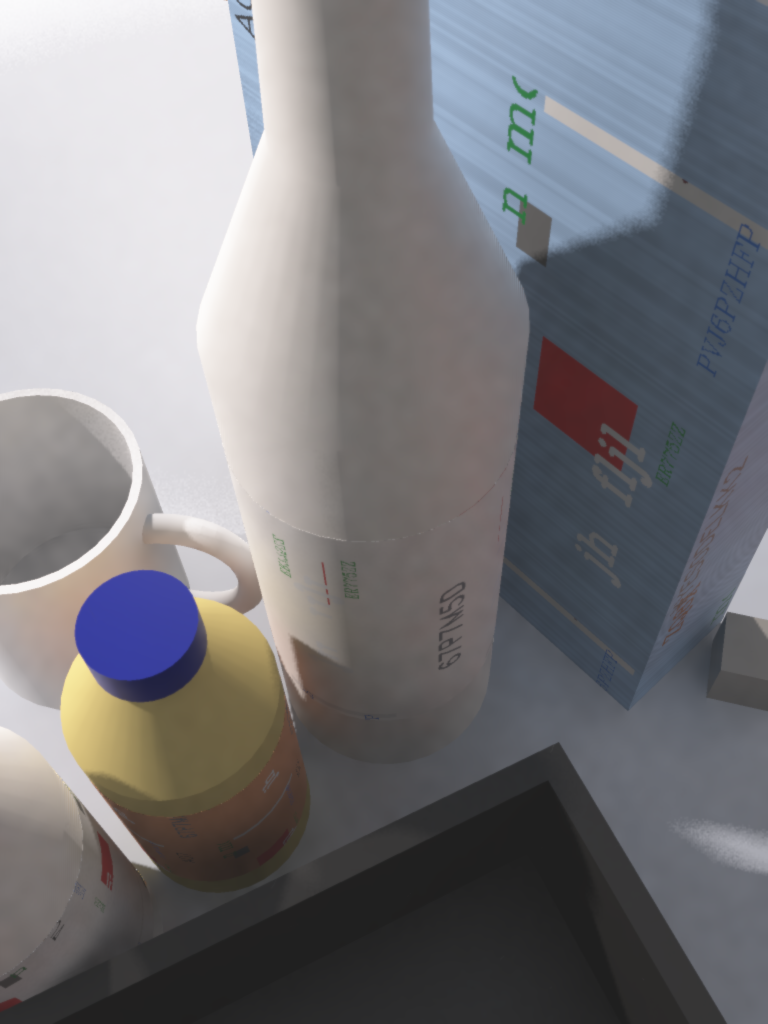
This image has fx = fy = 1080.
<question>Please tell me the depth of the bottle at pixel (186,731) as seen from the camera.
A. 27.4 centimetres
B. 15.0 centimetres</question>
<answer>A</answer>
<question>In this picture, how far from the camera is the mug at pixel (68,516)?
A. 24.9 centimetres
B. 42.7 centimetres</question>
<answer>B</answer>
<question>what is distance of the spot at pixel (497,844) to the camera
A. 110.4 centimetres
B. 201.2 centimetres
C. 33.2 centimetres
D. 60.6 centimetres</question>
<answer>C</answer>
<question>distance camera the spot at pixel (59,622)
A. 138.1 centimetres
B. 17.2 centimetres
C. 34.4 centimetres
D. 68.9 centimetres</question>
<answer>C</answer>
